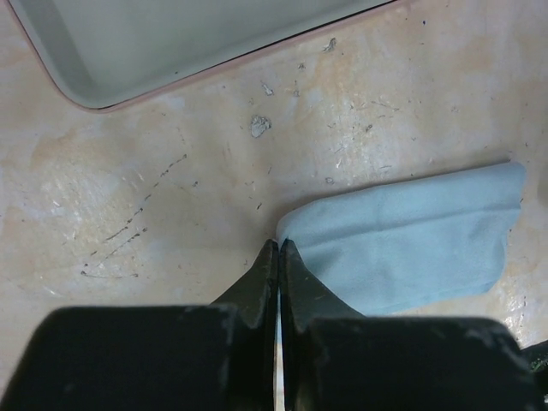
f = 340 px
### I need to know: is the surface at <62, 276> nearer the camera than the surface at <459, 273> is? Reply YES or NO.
YES.

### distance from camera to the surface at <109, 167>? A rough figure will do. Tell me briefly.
About 5 inches.

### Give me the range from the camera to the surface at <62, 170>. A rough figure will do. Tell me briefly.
About 5 inches.

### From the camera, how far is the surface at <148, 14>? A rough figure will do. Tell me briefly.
Approximately 5 inches.

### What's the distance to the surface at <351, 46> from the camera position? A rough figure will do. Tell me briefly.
5 inches, roughly.

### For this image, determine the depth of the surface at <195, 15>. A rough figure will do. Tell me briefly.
5 inches or so.

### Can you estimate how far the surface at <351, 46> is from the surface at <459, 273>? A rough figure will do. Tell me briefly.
approx 5 inches

